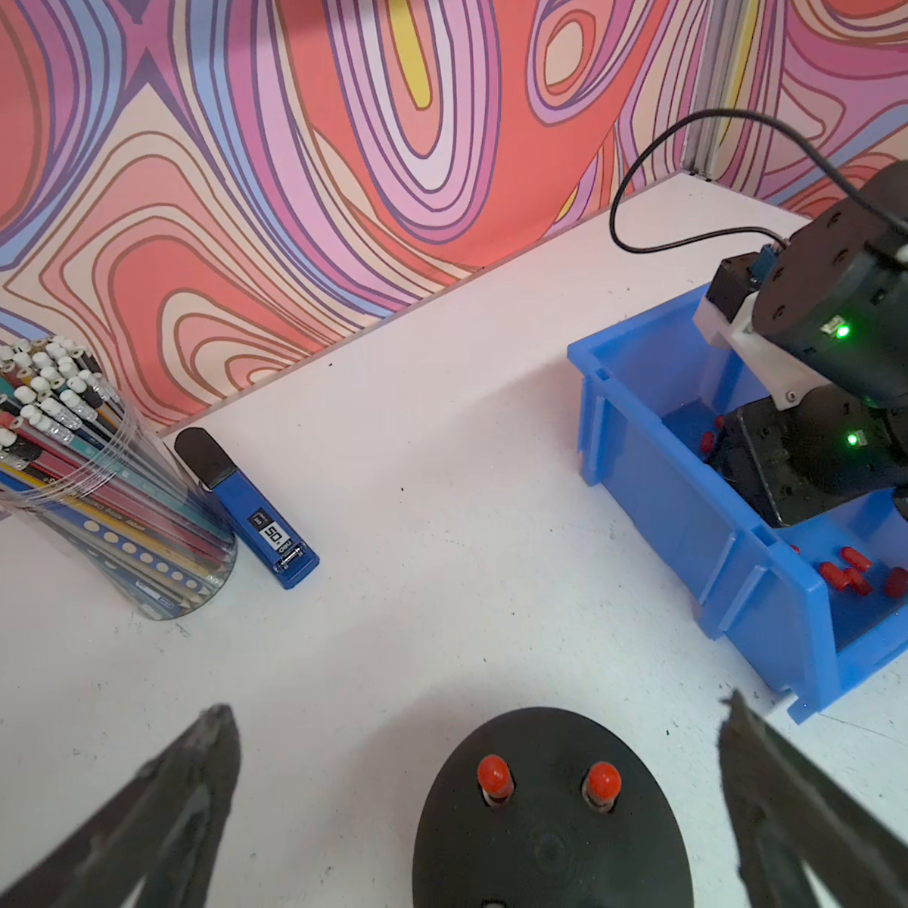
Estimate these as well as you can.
Q1. Which way must you shift to be aligned with the black cap: left or right?
A. left B. right
A1. A

Q2. Would you say the blue plastic bin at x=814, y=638 is left or right of the gripper?
A. right B. left
A2. A

Q3. How big is the gap between the gripper tips and the blue lead case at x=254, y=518?
A. 18.5 centimeters B. 33.3 centimeters
A3. B

Q4. How far forward is the black cap, measured from the fingertips along where the gripper points?
A. 14.3 centimeters B. 20.9 centimeters C. 30.7 centimeters
A4. C

Q5. From the tips of the fingers, how far forward along the approach axis is the blue plastic bin?
A. 11.8 centimeters B. 5.5 centimeters
A5. A

